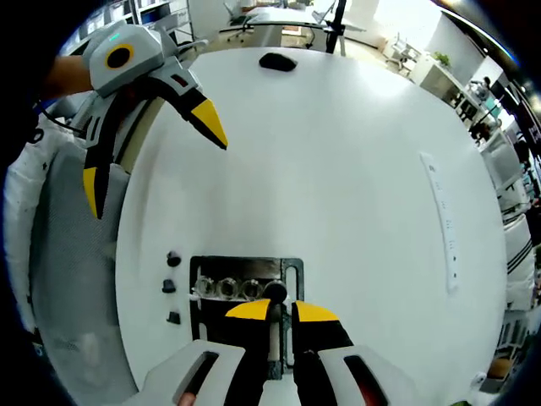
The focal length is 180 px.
depth reading for the vials located at 229,290 - 0.152 metres
est. distance pixel 300,156 to the vials located at 229,290 - 0.203 metres
estimated depth of pixel 409,247 - 0.225 metres
true distance pixel 409,247 to pixel 125,223 - 0.449 metres
camera proximity pixel 125,223 vs pixel 172,107 - pixel 125,223
depth reading for pixel 131,222 - 0.208 metres
